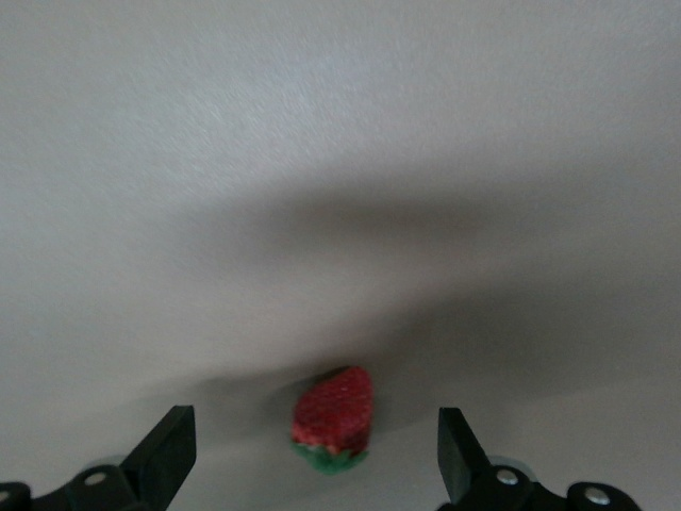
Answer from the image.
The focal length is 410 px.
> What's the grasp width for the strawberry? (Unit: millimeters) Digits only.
29
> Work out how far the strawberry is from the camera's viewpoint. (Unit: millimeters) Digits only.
150
